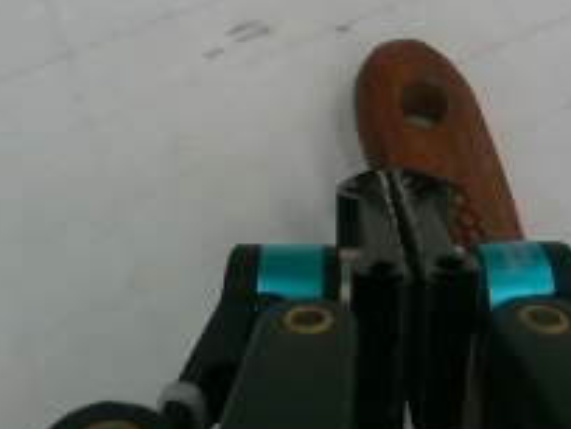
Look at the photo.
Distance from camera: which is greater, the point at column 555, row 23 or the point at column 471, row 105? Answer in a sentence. Of the point at column 555, row 23 and the point at column 471, row 105, the camera is farther from the point at column 555, row 23.
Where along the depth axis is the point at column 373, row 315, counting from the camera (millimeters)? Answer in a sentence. The camera sees the point at column 373, row 315 at a depth of 72 mm.
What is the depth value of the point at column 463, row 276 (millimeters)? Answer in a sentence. The depth of the point at column 463, row 276 is 71 mm.
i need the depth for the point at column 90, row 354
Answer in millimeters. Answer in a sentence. The distance between the lens and the point at column 90, row 354 is 115 mm.
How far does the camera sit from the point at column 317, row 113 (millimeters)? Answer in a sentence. The depth of the point at column 317, row 113 is 129 mm.
